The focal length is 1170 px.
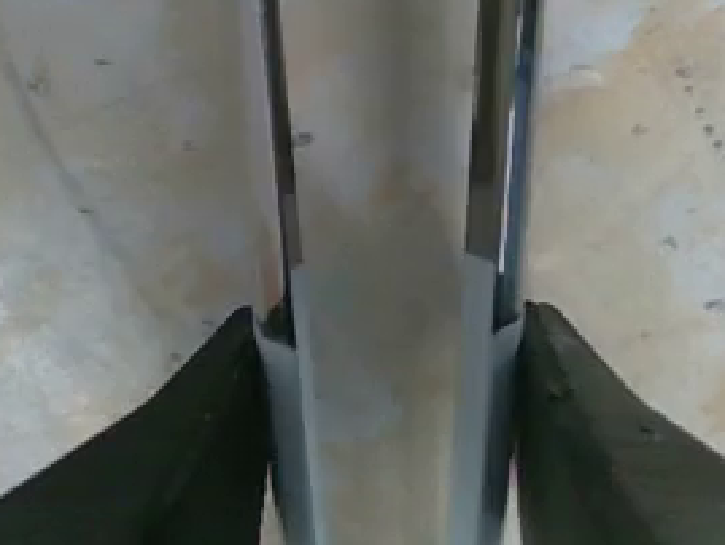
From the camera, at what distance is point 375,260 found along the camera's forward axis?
15.1 cm

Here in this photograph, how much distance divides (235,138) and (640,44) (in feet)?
0.168

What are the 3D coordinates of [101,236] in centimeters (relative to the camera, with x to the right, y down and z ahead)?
(-3.3, -0.5, 14.7)

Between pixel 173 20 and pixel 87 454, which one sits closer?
pixel 87 454

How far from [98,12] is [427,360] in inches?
2.42

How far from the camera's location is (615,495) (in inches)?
3.47

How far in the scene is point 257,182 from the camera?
0.146 m

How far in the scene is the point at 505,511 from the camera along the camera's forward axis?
0.551ft

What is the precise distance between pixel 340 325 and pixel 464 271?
0.018 metres

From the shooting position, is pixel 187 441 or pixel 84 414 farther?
pixel 84 414

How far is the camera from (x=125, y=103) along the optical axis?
5.53 inches

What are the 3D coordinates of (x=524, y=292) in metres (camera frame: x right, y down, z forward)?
(0.021, 0.002, 0.154)

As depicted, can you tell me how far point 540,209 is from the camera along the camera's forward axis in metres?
0.149

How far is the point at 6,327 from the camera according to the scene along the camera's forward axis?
151mm

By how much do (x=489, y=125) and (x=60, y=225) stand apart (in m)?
0.055

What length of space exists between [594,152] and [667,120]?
0.010m

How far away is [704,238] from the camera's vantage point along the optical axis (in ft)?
0.501

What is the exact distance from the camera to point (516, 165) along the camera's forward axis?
0.147 meters

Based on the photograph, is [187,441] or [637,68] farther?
[637,68]

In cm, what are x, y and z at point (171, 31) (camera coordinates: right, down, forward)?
(-2.3, -2.9, 13.7)
